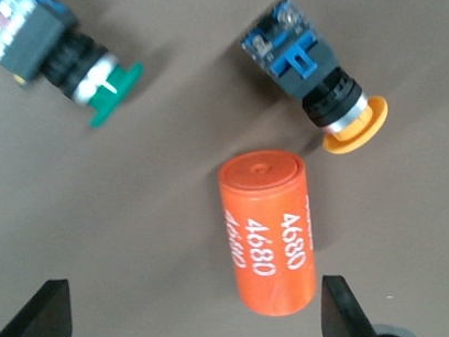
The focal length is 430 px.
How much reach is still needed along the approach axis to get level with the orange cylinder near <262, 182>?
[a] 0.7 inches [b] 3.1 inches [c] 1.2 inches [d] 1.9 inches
[d]
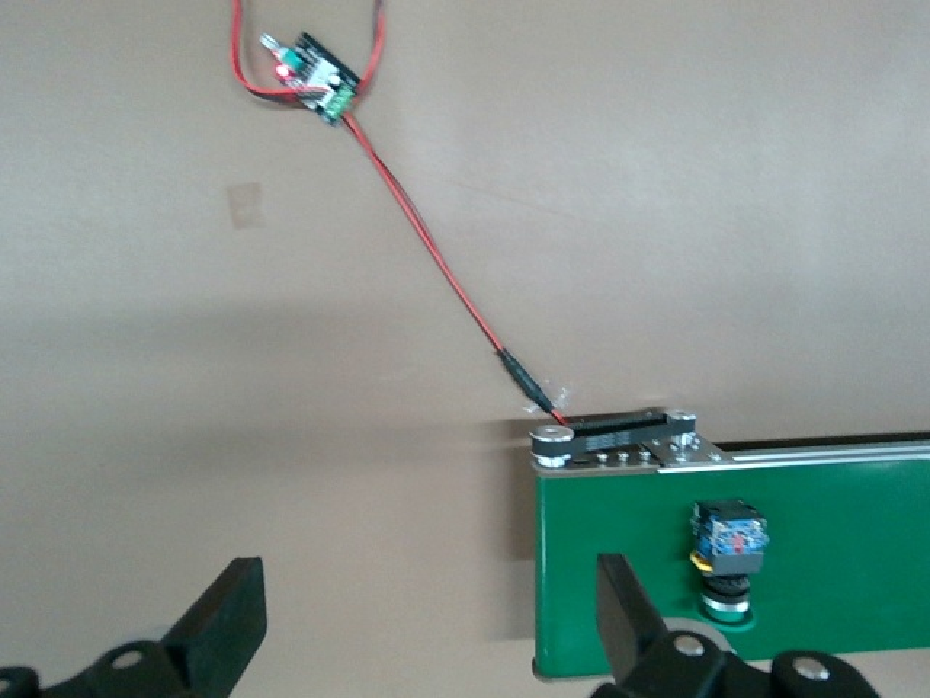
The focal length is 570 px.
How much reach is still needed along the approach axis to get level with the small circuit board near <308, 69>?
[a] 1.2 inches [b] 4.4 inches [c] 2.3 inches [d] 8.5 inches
[d]
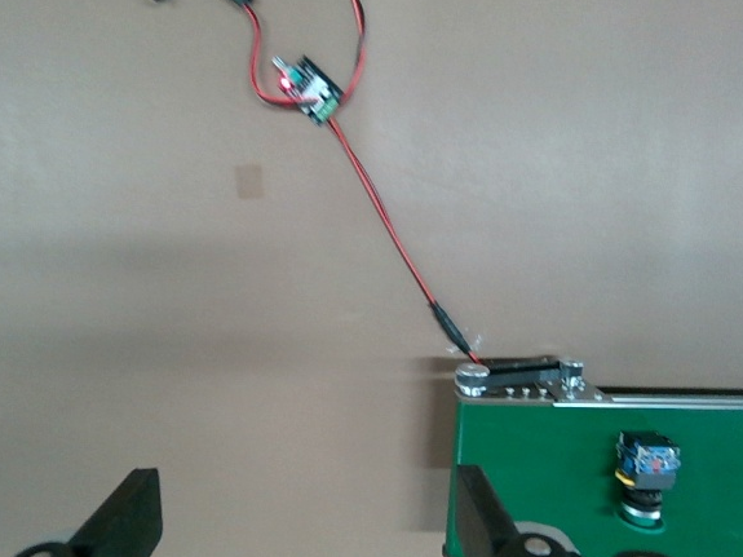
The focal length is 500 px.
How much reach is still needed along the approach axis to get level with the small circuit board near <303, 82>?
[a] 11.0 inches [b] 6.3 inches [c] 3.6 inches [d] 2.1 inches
[a]
